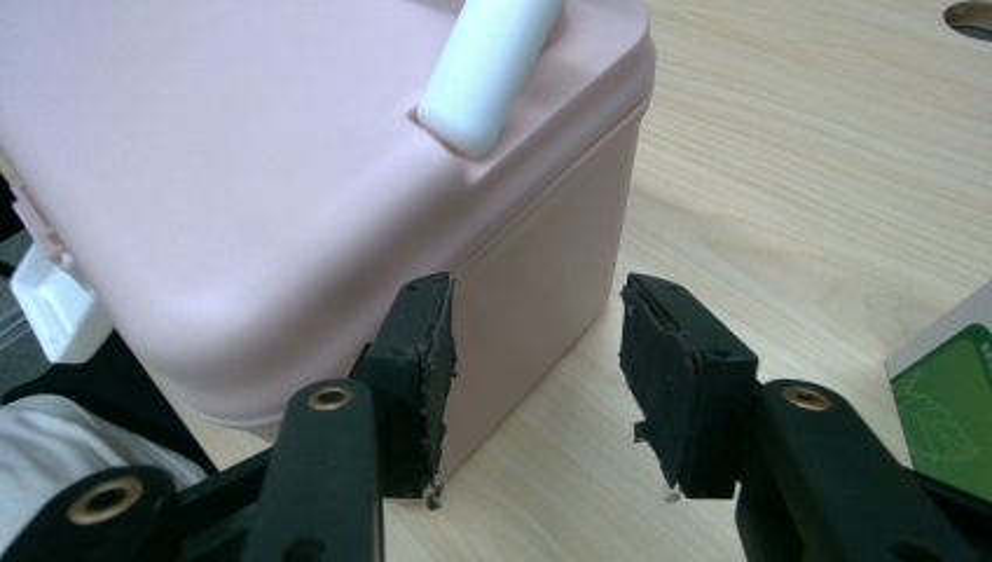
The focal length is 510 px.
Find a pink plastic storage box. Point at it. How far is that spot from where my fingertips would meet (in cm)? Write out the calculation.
Where the fingertips would meet: at (535, 319), depth ≈ 11.2 cm
Pink plastic storage box: at (242, 188), depth ≈ 10.7 cm
Ahead = object depth − fingertip depth = 10.7 − 11.2 = -0.5 cm
Right of the fingertips ≈ -6.2 cm
Down from the fingertips ≈ -2.8 cm
Straight-line distance = √(ahead² + right² + down²) = √((-0.5)² + (-6.2)² + (-2.8)²) = 6.8 cm
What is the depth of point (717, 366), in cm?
7.2
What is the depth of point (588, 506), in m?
0.203
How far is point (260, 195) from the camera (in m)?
0.106
